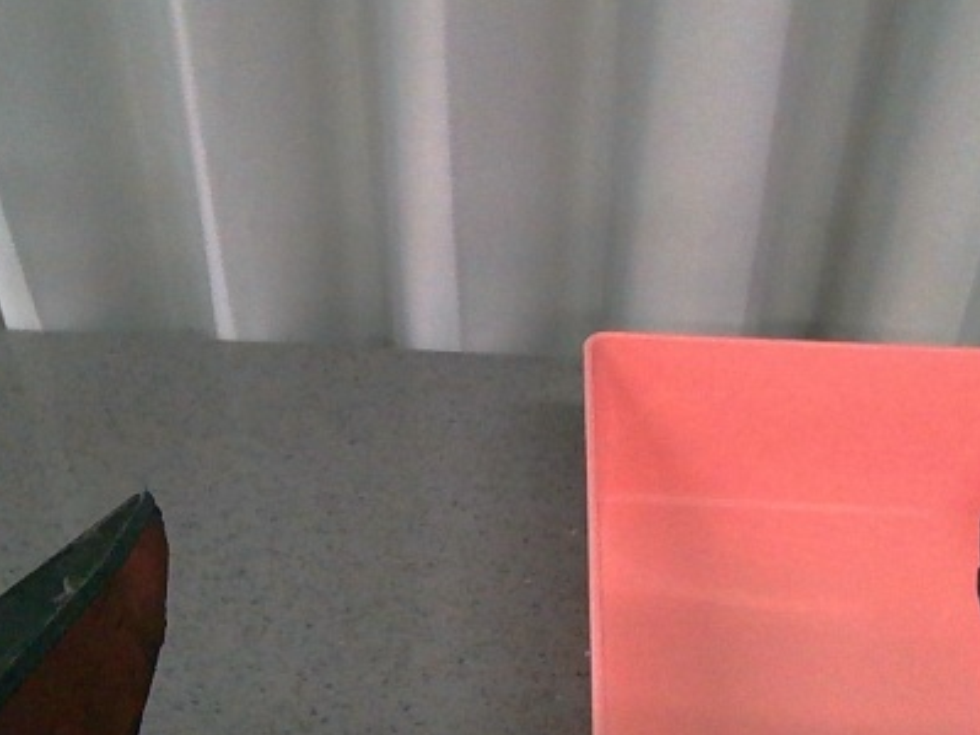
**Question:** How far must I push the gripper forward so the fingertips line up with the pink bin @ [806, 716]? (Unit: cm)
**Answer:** approx. 20 centimetres

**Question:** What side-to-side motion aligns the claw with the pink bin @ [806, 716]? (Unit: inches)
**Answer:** 5 inches right

